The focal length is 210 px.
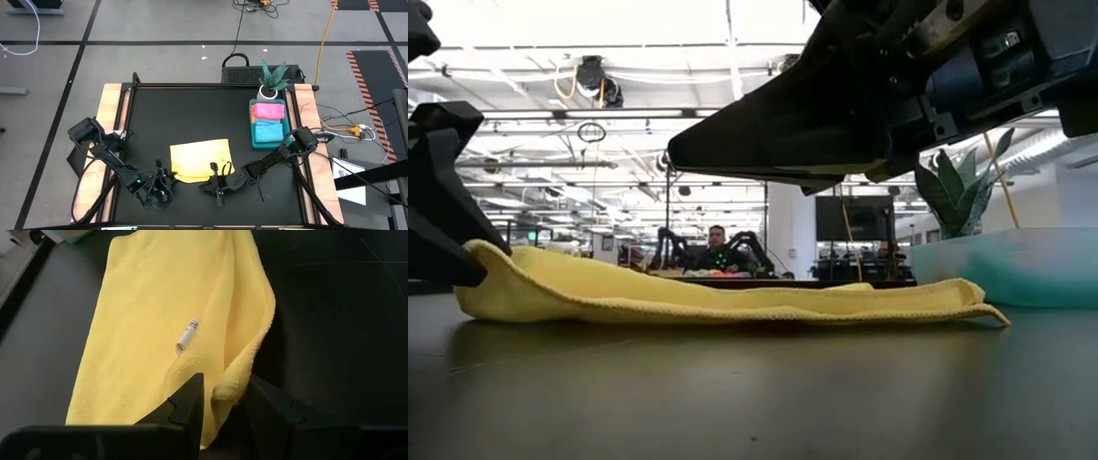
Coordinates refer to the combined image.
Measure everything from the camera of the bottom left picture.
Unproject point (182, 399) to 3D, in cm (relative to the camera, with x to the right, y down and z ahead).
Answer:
(-0.8, 1.9, 7.4)

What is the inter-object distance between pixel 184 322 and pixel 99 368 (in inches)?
3.85

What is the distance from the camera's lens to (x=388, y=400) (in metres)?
0.10

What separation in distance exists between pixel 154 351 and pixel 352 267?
0.16 m

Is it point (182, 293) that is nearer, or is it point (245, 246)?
point (245, 246)

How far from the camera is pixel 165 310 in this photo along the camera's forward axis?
0.672ft

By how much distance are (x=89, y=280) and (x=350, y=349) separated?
0.36m

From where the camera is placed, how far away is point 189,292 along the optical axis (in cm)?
20.1

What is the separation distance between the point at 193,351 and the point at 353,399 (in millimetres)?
92

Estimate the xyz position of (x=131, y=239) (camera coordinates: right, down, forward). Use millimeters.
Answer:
(-106, -153, 303)

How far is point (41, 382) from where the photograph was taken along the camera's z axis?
10.21 inches

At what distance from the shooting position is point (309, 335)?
0.426 ft

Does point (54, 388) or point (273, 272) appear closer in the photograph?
point (273, 272)

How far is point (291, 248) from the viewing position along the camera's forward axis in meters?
0.17

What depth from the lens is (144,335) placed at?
7.89 inches

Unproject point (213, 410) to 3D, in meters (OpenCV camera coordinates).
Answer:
(0.005, 0.035, 0.112)

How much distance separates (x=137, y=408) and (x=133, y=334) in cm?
7.9

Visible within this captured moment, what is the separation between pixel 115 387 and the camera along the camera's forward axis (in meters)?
0.18

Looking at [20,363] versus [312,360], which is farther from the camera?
[20,363]

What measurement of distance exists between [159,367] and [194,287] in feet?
0.28

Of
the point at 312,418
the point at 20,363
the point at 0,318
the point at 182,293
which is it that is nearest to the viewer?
the point at 312,418

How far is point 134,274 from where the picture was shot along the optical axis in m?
0.27

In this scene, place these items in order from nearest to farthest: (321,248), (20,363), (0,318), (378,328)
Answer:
1. (378,328)
2. (321,248)
3. (20,363)
4. (0,318)
